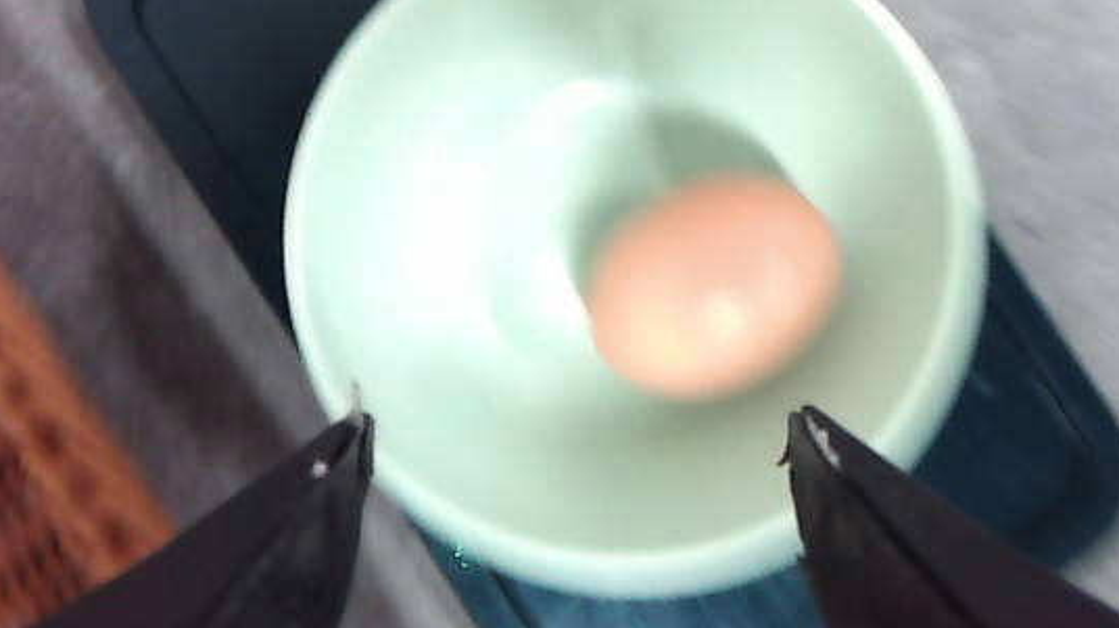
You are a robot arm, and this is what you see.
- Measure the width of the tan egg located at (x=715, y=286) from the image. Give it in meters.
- about 0.064m
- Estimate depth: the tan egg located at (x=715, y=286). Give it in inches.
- about 8.9in
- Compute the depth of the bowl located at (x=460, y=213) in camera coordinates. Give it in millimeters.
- about 234mm
